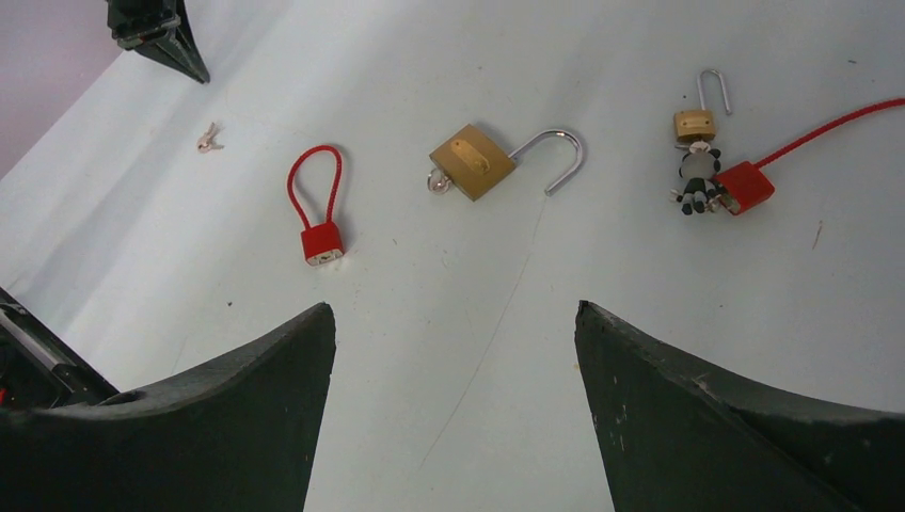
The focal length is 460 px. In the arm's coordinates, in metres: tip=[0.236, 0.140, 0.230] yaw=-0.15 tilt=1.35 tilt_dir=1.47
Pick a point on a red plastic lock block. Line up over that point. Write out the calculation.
Red plastic lock block: pixel (743, 180)
Spot straight below the gripper: (522, 408)
Error right in the picture ~ 0.183 m
Error up in the picture ~ 0.159 m
Picture right, in the arm's axes = (cos(yaw), sin(yaw)) = (cos(-0.15), sin(-0.15)) = (0.989, -0.149)
Picture up, in the arm's axes = (-sin(yaw), cos(yaw)) = (0.149, 0.989)
Move = error right * picture right + error up * picture up = 0.183 * (0.989, -0.149) + 0.159 * (0.149, 0.989) = (0.205, 0.130) m
Target = tip + move = (0.236, 0.140) + (0.205, 0.130) = (0.441, 0.270) m
Distance to move = sqrt(0.205**2 + 0.130**2) = 0.243 m
Lined up to begin with (within 0.02 m)? 0.243 >= 0.02, so no
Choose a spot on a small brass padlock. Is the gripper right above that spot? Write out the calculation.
Small brass padlock: pixel (473, 162)
Spot straight below the gripper: (522, 408)
Error right in the picture ~ -0.028 m
Error up in the picture ~ 0.211 m
Picture right, in the arm's axes = (cos(yaw), sin(yaw)) = (cos(-0.15), sin(-0.15)) = (0.989, -0.149)
Picture up, in the arm's axes = (-sin(yaw), cos(yaw)) = (0.149, 0.989)
Move = error right * picture right + error up * picture up = -0.028 * (0.989, -0.149) + 0.211 * (0.149, 0.989) = (0.004, 0.213) m
Target = tip + move = (0.236, 0.140) + (0.004, 0.213) = (0.240, 0.353) m
Distance to move = sqrt(0.004**2 + 0.213**2) = 0.213 m
Lined up (within 0.02 m)? 0.213 >= 0.02, so no
